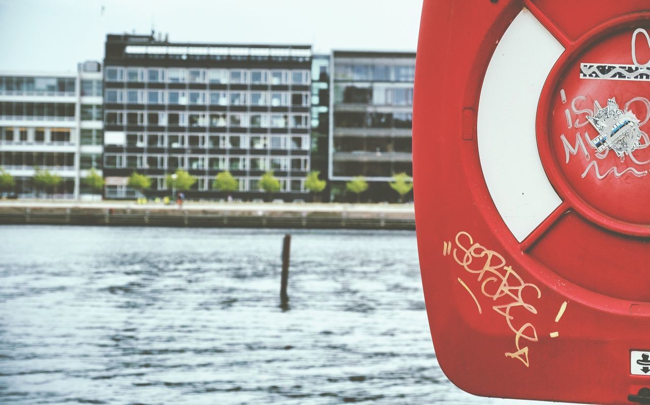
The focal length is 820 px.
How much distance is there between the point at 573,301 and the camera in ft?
7.40

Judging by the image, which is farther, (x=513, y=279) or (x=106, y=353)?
(x=106, y=353)

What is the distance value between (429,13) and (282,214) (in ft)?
207

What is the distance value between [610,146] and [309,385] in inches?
355

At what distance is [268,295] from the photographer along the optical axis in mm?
22984

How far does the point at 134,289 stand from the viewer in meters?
24.3

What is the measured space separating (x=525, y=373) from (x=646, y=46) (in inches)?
38.1

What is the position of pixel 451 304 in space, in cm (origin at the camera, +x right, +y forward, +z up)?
(37, 236, -29)

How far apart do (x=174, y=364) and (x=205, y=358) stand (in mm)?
627

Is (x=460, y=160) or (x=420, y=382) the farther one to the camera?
(x=420, y=382)

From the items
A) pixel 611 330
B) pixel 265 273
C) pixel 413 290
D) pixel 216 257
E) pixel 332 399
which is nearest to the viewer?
pixel 611 330

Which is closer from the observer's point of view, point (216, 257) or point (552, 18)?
point (552, 18)

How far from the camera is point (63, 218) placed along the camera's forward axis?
63.2m

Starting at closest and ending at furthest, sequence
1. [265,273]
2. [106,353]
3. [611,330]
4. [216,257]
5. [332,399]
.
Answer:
[611,330] < [332,399] < [106,353] < [265,273] < [216,257]

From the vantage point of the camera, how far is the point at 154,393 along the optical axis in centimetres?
1039

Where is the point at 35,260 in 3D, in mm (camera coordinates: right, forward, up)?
(-12042, 34094, -2421)

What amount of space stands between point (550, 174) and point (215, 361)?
1086 centimetres

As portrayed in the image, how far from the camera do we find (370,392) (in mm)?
10484

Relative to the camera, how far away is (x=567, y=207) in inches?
89.1

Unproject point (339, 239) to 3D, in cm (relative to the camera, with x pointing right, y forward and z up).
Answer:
(96, 5256, -236)

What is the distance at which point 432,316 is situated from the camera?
2.43 meters

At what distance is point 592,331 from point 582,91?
663 millimetres

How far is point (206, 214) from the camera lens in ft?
216
